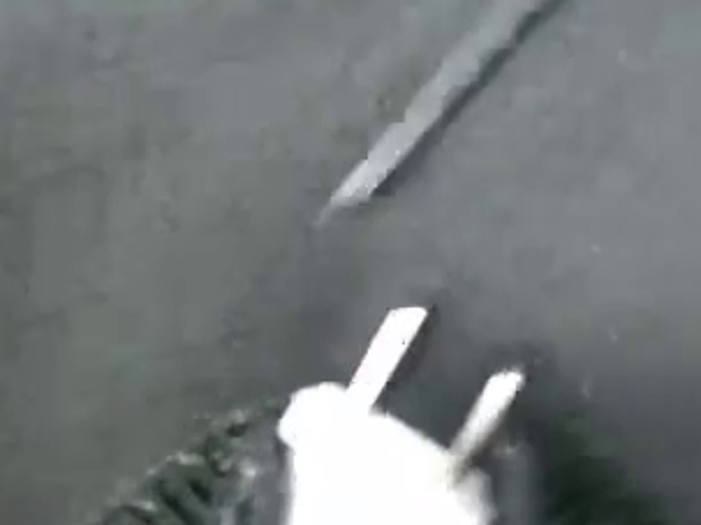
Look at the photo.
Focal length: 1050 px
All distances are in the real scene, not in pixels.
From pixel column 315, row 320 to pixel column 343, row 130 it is 0.022m.
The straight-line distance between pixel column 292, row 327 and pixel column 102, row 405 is 0.025m.
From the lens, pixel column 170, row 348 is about 0.123m away.
